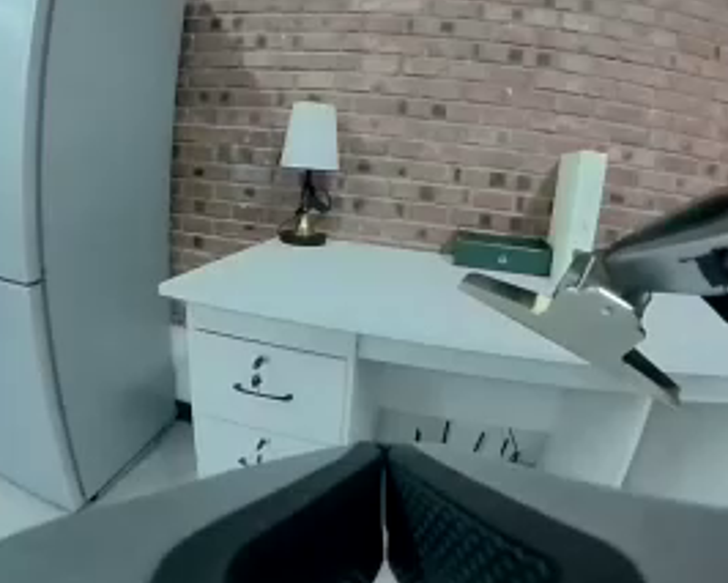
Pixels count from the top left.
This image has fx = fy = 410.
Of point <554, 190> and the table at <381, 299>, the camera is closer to the table at <381, 299>.
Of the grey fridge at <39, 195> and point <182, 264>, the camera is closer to the grey fridge at <39, 195>.
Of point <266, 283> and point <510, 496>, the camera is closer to point <510, 496>.
